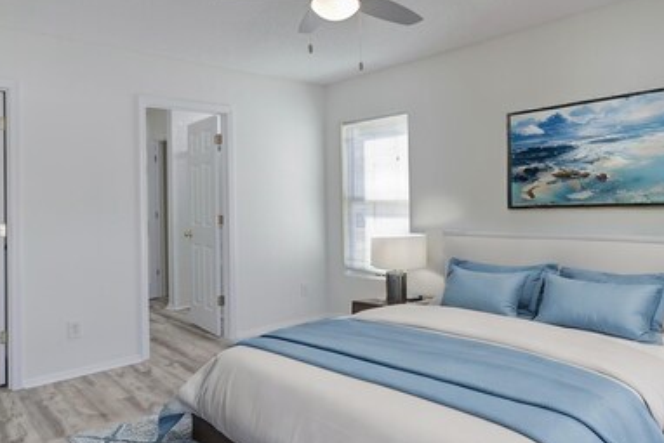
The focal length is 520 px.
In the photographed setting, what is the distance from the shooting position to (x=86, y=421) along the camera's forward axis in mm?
3266

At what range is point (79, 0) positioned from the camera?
3216mm

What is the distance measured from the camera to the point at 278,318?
5255 mm

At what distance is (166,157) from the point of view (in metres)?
6.71

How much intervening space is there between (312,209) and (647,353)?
359cm

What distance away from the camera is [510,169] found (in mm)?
3840

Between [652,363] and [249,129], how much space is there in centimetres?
382

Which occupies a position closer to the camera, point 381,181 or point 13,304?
point 13,304

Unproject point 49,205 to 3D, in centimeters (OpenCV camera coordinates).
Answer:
(-205, -12, 394)

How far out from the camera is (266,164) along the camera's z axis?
5123mm

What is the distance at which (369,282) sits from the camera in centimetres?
507

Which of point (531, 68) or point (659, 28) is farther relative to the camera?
point (531, 68)

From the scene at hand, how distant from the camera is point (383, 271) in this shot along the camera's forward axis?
4.96 metres

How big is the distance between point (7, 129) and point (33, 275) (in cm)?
104

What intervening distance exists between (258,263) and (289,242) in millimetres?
400

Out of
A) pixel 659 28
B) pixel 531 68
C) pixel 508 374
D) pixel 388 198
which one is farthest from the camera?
pixel 388 198

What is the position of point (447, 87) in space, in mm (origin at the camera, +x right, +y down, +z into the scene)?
(967, -1112, 4269)

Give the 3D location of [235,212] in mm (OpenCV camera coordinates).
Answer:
(-880, -84, 4907)

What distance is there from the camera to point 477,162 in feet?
13.4

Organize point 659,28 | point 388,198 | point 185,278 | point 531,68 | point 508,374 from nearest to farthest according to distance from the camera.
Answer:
point 508,374 → point 659,28 → point 531,68 → point 388,198 → point 185,278

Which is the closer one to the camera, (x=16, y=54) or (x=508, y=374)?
(x=508, y=374)

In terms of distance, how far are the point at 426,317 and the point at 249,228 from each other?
2.41 m

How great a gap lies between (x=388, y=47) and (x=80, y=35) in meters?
2.29
